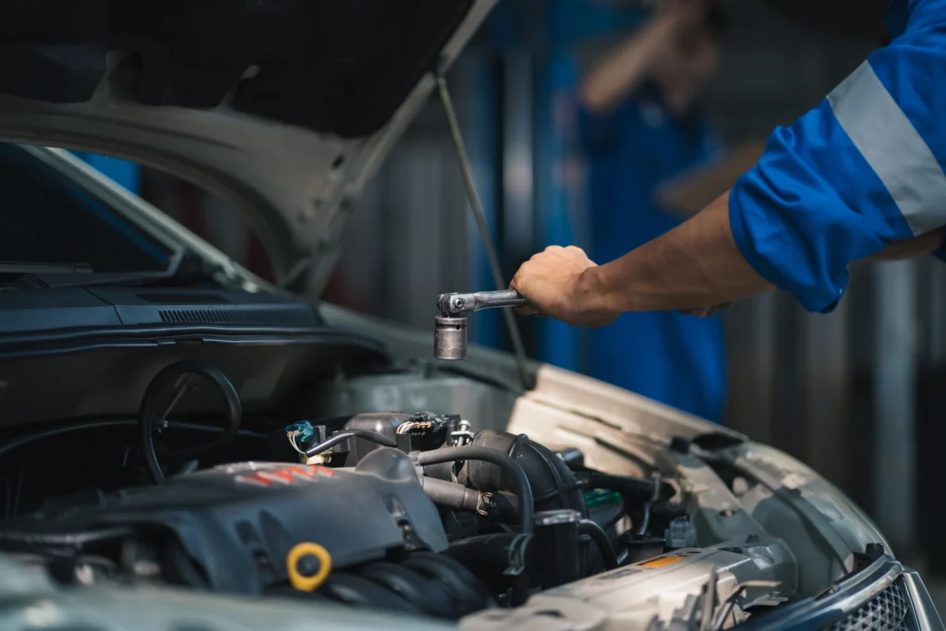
The depth at the blue work uniform at x=636, y=223 is 12.1ft.
Of the black rubber hose at x=151, y=412 and the hood prop rod at x=482, y=225, the more distant from the viewpoint is the hood prop rod.
